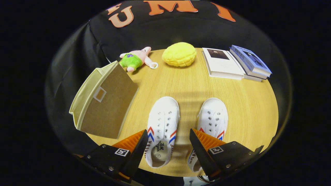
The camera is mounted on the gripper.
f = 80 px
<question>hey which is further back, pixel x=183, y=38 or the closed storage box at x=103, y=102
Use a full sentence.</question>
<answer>Ranking pixel x=183, y=38 and the closed storage box at x=103, y=102 by depth, the farther comes out as pixel x=183, y=38.</answer>
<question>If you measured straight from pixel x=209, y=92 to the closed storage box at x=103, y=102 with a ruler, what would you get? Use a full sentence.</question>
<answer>The 3D distance between pixel x=209, y=92 and the closed storage box at x=103, y=102 comes to 0.338 meters.</answer>
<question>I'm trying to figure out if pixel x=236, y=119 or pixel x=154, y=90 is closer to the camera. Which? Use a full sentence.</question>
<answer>Of pixel x=154, y=90 and pixel x=236, y=119, the one nearer the lens is pixel x=236, y=119.</answer>
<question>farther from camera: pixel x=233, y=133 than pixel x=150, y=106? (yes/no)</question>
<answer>No.</answer>
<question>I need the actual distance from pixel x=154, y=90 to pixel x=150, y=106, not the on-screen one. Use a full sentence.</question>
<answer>As the crow flies, pixel x=154, y=90 to pixel x=150, y=106 is 0.081 meters.</answer>
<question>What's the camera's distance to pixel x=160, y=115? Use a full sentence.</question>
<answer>In this image, the depth of pixel x=160, y=115 is roughly 0.214 meters.</answer>
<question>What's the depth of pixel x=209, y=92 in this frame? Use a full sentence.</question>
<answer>The camera is separated from pixel x=209, y=92 by 0.275 meters.</answer>
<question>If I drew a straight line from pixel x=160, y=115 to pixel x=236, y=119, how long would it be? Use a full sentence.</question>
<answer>Measured in 3D, the distance from pixel x=160, y=115 to pixel x=236, y=119 is 0.239 meters.</answer>
